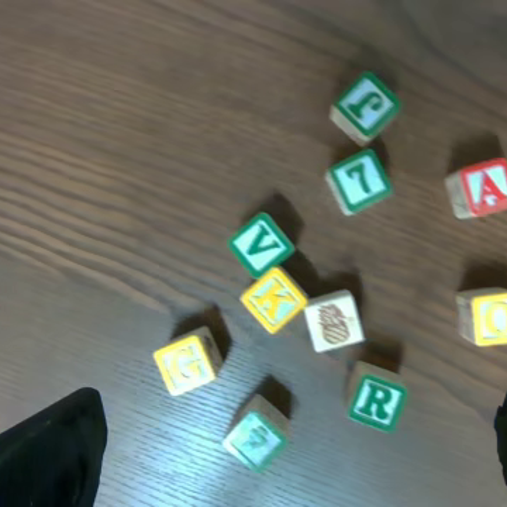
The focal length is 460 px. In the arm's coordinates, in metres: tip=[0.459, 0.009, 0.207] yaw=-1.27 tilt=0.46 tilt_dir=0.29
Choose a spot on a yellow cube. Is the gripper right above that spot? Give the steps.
Yellow cube: at (273, 300)
Going straight down, the gripper lands at: (293, 311)
Gap right in the picture ≈ -0.012 m
Gap up in the picture ≈ 0.007 m
Picture right, in the arm's axes = (cos(yaw), sin(yaw)) = (cos(-1.27), sin(-1.27)) = (0.296, -0.955)
Picture up, in the arm's axes = (-sin(yaw), cos(yaw)) = (0.955, 0.296)
Move = gap right * picture right + gap up * picture up = -0.012 * (0.296, -0.955) + 0.007 * (0.955, 0.296) = (0.003, 0.014) m
Target = tip + move = (0.459, 0.009) + (0.003, 0.014) = (0.462, 0.023) m
Length of the move = sqrt(0.003^2 + 0.014^2) = 0.014 m
Lined up (within 0.02 m)? 0.014 < 0.02, so yes
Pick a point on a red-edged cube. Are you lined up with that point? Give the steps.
Red-edged cube: at (480, 185)
Going straight down, the gripper lands at: (293, 311)
Gap right in the picture ≈ 0.112 m
Gap up in the picture ≈ 0.078 m
Picture right, in the arm's axes = (cos(yaw), sin(yaw)) = (cos(-1.27), sin(-1.27)) = (0.296, -0.955)
Picture up, in the arm's axes = (-sin(yaw), cos(yaw)) = (0.955, 0.296)
Move = gap right * picture right + gap up * picture up = 0.112 * (0.296, -0.955) + 0.078 * (0.955, 0.296) = (0.108, -0.084) m
Target = tip + move = (0.459, 0.009) + (0.108, -0.084) = (0.567, -0.075) m
Length of the move = sqrt(0.108^2 + (-0.084)^2) = 0.137 m
Lined up (within 0.02 m)? 0.137 >= 0.02, so no
